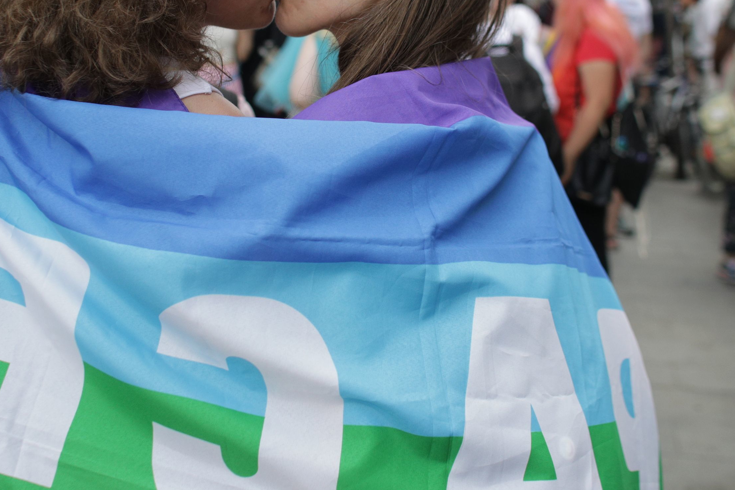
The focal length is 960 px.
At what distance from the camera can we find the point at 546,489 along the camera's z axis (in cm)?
124

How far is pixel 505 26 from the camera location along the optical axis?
11.8ft

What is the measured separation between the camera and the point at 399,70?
1.43 m

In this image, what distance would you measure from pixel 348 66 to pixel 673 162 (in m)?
10.2

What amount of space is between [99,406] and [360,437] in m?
0.33

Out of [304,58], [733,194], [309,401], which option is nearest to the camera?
[309,401]

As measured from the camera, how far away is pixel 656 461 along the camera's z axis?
1483 mm

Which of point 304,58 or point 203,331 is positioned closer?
point 203,331

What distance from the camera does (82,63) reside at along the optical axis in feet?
4.24

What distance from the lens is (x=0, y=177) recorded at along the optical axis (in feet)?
4.25

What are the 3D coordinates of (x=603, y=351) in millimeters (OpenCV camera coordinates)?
(336, 151, 1368)

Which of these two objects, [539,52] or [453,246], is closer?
[453,246]

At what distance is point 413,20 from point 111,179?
0.53 meters

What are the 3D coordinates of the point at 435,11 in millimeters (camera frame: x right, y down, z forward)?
(106, -366, 1472)

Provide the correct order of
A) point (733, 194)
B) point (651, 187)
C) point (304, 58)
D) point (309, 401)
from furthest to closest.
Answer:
1. point (651, 187)
2. point (733, 194)
3. point (304, 58)
4. point (309, 401)

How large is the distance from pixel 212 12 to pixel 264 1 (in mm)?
122

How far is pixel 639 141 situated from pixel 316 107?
363 centimetres

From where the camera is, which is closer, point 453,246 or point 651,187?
point 453,246

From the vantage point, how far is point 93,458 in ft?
4.00

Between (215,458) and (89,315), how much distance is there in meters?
0.24

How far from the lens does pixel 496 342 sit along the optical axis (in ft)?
4.05

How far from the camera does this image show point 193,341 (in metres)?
1.23

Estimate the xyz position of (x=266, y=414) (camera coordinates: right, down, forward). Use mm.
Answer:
(-125, 209, 1209)
